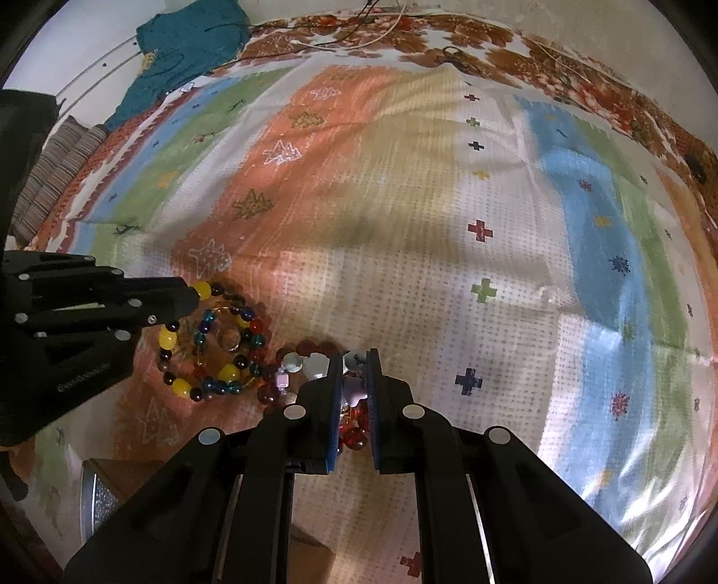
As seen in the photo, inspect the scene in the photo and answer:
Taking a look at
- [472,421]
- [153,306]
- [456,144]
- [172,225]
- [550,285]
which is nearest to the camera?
[153,306]

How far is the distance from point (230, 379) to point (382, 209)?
15.7cm

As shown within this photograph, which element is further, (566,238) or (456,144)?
(456,144)

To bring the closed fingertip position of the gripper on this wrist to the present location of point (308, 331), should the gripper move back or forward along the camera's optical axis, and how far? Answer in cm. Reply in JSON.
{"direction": "forward", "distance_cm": 3.8}

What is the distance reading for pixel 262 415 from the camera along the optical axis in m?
0.146

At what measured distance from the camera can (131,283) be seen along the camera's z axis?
0.110 m

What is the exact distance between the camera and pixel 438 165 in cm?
21.6

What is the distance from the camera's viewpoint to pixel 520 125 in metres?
0.251

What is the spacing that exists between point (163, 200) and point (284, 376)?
0.775 ft

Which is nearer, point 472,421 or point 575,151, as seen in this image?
point 472,421

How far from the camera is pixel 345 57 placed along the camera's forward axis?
14.22 inches

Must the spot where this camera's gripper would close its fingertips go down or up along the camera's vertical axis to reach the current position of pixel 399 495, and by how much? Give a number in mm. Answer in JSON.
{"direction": "down", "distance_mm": 72}

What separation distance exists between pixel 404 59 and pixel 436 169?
33.9 cm

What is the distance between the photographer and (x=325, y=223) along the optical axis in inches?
7.57

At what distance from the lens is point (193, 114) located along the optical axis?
32.5 cm

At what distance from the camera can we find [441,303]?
0.529 feet

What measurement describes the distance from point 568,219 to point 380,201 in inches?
6.71

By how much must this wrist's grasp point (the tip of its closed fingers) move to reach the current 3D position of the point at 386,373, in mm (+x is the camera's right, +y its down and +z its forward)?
(15, 8, 23)

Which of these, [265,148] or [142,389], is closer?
[142,389]

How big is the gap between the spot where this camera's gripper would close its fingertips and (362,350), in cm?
3.0

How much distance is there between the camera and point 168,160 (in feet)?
0.870

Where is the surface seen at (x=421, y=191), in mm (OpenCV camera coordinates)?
(49, -81, 203)

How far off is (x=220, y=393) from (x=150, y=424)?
0.069m

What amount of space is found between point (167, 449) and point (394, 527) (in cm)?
15.6

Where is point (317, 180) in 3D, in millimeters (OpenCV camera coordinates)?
(-35, -96, 219)

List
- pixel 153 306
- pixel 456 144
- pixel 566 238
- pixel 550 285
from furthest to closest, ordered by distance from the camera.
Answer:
pixel 456 144 → pixel 566 238 → pixel 550 285 → pixel 153 306

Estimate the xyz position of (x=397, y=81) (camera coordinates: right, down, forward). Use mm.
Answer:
(55, -296, 299)
